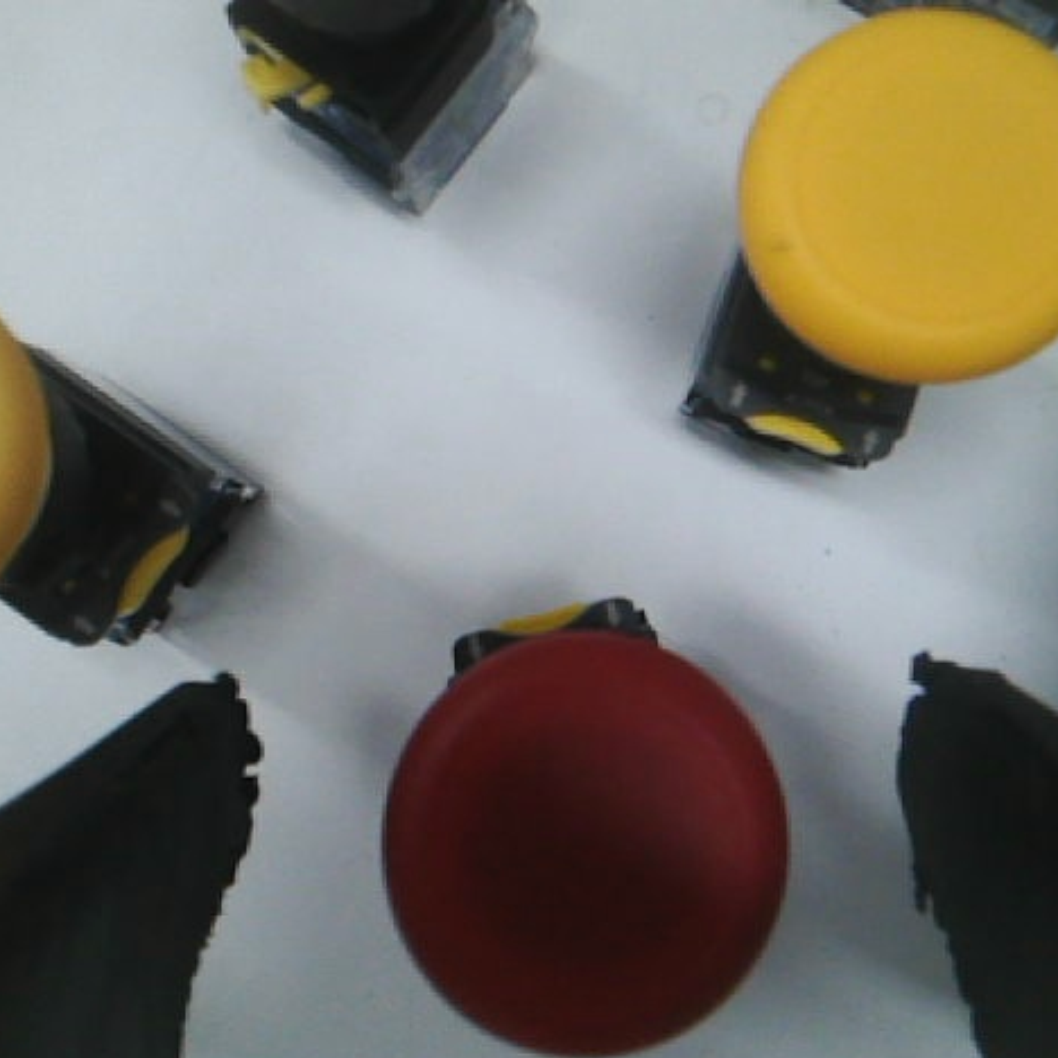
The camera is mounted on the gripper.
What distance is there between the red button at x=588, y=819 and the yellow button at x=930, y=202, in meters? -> 0.069 meters
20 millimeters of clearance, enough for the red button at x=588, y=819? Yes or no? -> no
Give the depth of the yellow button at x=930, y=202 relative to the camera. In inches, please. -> 4.4 inches
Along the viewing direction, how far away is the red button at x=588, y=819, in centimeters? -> 10.5 centimeters
